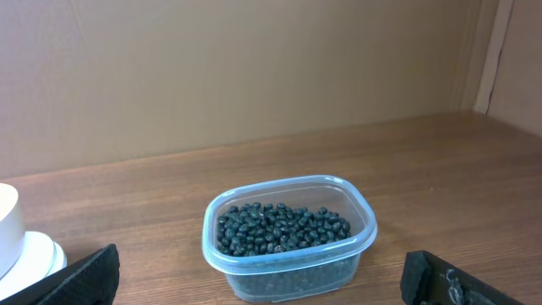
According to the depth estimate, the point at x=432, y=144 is 55 centimetres from the camera.
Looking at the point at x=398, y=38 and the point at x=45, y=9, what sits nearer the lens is the point at x=45, y=9.
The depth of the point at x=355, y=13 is 57 centimetres.
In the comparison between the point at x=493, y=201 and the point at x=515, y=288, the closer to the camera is the point at x=515, y=288.
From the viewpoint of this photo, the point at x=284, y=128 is 65 centimetres away.
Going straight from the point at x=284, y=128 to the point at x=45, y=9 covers 47 centimetres.
